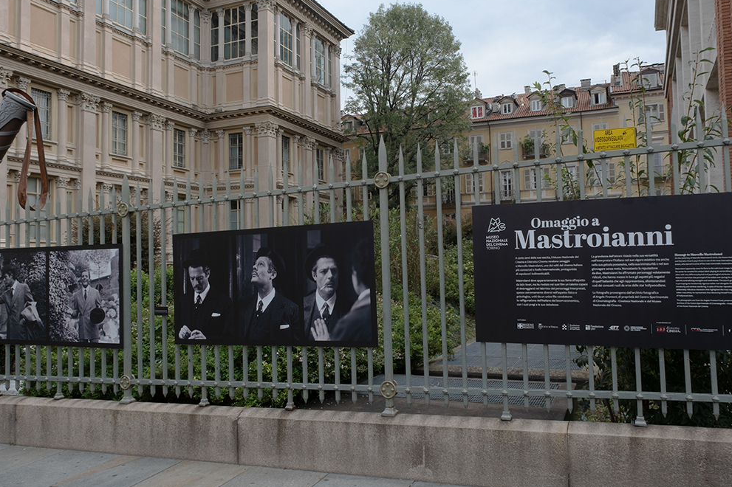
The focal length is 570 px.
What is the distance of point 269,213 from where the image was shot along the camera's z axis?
5.01 meters

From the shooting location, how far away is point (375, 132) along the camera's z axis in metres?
36.9

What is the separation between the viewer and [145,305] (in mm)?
6800

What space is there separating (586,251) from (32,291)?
5.62 meters

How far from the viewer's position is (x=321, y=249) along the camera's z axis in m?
4.85

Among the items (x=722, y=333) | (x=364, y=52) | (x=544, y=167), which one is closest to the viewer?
(x=722, y=333)

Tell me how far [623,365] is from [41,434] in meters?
5.60

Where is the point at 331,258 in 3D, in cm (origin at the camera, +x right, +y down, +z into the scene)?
(-29, 13, 483)

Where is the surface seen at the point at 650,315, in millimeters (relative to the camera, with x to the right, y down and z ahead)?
(1941, 491, 3821)

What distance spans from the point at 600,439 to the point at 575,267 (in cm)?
120

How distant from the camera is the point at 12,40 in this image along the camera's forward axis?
77.2 feet

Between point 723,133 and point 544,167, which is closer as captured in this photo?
point 723,133

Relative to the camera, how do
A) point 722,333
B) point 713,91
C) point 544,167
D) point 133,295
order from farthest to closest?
point 713,91 > point 133,295 > point 544,167 > point 722,333

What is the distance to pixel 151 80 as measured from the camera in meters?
30.4

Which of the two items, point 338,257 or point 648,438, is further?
point 338,257

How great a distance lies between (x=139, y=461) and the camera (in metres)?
5.28

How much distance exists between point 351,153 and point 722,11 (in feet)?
126

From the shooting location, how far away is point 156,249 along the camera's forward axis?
47.1ft

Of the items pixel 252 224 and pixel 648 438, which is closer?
pixel 648 438

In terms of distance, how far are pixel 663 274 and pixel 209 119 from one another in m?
33.5

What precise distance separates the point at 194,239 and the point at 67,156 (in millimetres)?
24268

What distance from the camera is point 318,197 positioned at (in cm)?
525

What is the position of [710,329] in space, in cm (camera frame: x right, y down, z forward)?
(227, 57, 368)
